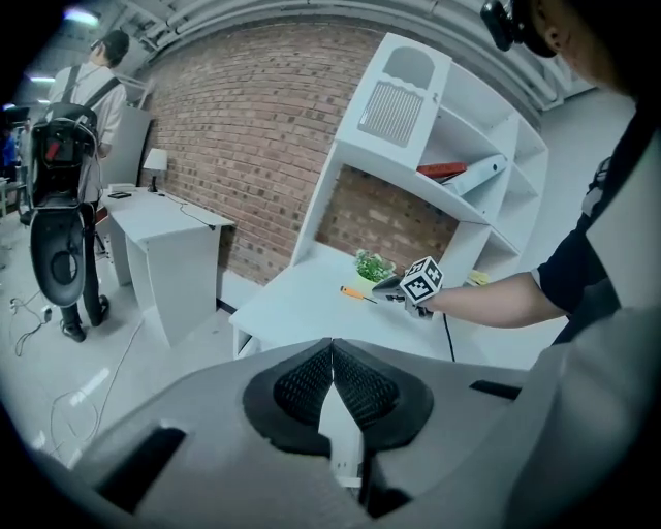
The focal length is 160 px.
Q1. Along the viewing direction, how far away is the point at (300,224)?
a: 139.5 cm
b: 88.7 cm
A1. b

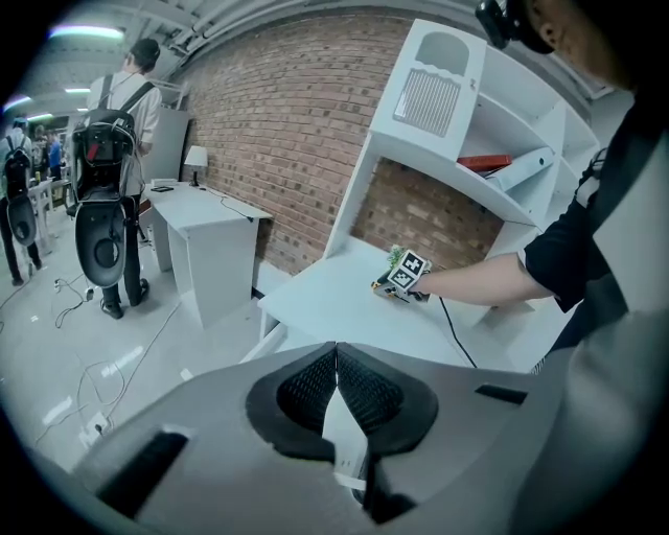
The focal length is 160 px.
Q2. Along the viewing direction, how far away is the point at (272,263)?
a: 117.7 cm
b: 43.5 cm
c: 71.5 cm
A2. a

